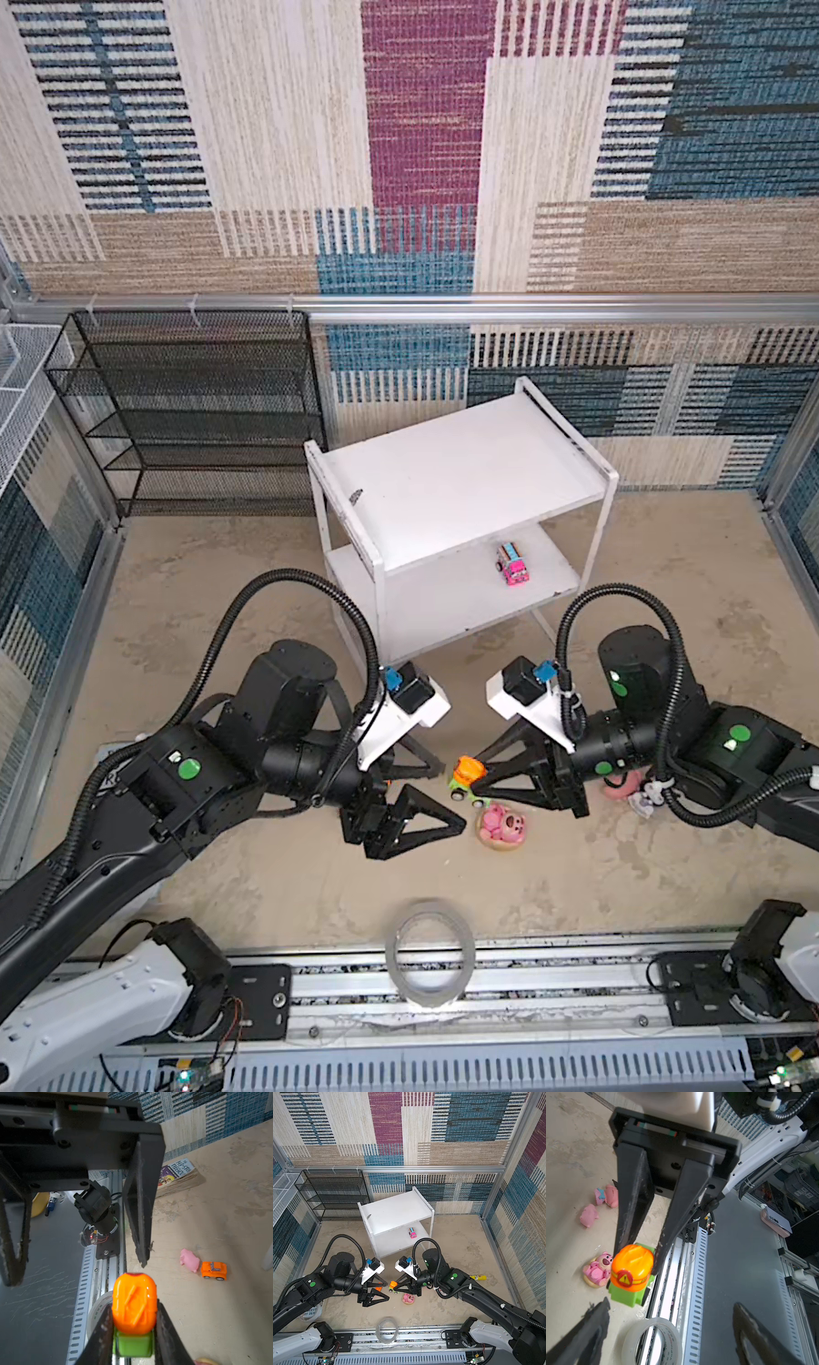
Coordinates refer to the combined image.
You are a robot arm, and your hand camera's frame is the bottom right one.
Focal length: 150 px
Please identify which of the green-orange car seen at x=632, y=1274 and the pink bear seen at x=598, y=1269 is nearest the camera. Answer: green-orange car
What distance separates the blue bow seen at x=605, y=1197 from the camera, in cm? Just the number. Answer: 35
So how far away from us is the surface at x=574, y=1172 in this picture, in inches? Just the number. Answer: 14
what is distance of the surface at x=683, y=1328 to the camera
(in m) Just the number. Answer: 0.35
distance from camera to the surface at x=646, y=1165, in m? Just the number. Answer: 0.12
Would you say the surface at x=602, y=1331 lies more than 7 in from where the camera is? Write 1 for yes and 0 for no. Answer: 0
